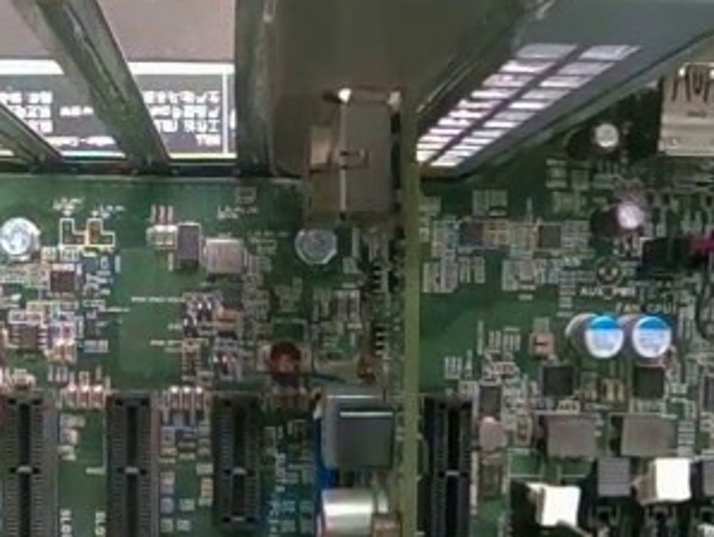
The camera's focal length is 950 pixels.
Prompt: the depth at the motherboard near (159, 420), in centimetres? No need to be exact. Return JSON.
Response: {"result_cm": 18}

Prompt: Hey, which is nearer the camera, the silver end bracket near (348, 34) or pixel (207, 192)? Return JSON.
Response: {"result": "silver end bracket near (348, 34)"}

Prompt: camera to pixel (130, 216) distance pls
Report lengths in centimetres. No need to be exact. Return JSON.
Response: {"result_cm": 18}

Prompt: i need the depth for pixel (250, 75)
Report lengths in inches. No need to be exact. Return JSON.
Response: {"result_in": 5}

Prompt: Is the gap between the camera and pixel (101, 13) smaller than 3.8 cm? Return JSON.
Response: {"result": false}

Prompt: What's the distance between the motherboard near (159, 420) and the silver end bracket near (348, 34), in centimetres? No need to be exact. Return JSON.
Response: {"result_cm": 10}

